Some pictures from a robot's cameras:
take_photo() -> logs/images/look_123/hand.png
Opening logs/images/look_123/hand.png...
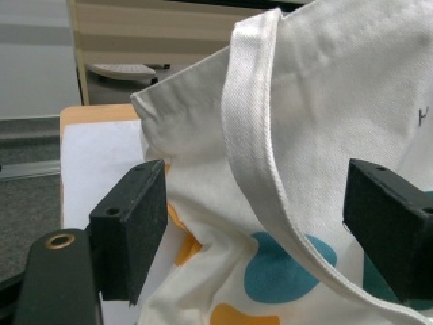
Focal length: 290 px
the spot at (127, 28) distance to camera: 1.353 metres
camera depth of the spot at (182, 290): 0.204 metres
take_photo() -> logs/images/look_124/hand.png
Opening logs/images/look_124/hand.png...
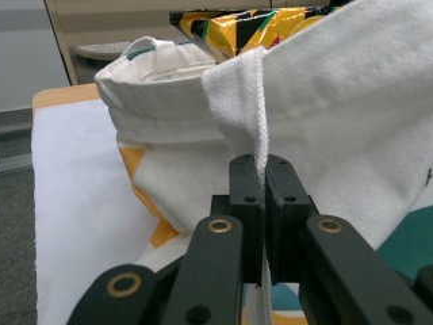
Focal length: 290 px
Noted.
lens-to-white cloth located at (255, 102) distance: 0.096 metres
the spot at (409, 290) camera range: 0.049 metres
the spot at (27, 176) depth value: 1.183 metres
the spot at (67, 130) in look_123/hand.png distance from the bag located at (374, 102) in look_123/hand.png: 0.408 metres
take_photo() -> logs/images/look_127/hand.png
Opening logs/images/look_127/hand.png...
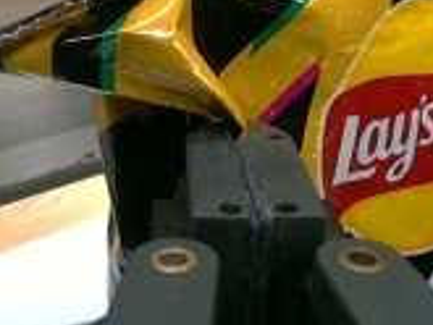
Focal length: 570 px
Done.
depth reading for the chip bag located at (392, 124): 0.159 metres
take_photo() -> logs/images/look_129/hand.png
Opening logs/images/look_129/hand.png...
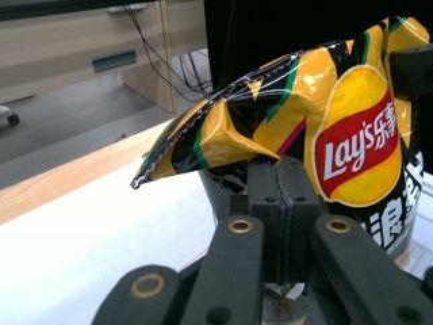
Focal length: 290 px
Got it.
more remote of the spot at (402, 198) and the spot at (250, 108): the spot at (402, 198)
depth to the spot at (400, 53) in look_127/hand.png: 0.149 metres
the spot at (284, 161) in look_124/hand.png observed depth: 0.097 metres
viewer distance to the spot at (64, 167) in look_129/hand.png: 0.471 metres
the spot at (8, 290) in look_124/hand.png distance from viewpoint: 0.854 metres
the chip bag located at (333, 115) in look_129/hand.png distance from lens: 0.122 metres
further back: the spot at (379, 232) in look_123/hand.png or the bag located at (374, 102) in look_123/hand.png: the bag located at (374, 102) in look_123/hand.png
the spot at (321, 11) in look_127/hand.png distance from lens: 0.127 metres
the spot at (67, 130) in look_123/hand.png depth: 0.432 metres
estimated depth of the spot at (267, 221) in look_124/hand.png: 0.084 metres
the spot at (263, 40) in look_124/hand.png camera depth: 0.173 metres
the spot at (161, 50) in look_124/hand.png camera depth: 0.268 metres
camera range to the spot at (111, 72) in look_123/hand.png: 1.859 metres
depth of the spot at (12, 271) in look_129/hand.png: 0.314 metres
